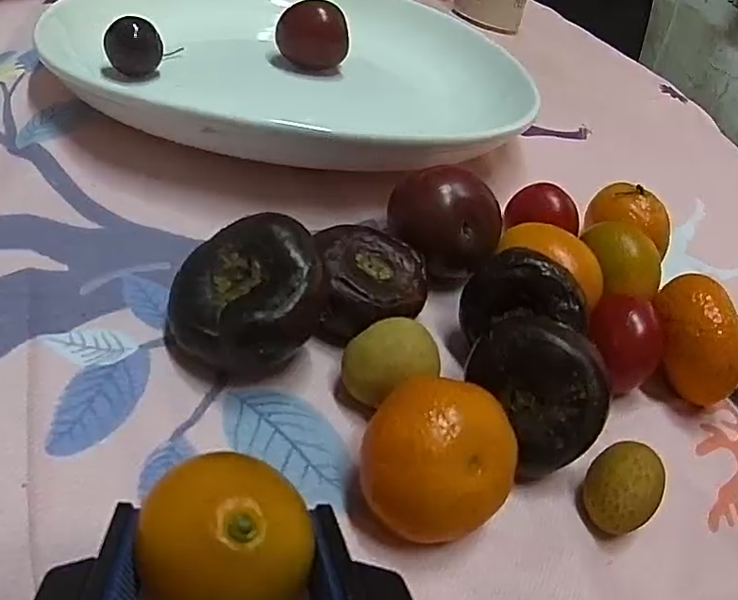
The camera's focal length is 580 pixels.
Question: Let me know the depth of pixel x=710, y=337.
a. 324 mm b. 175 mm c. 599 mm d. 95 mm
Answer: b

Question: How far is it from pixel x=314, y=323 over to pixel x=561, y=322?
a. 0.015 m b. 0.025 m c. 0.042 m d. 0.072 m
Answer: d

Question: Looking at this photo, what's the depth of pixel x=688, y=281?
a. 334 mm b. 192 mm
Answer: b

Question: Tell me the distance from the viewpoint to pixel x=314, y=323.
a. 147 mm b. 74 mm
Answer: a

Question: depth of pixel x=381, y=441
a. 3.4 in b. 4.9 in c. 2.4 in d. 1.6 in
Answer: b

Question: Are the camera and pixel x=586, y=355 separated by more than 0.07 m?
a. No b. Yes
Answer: b

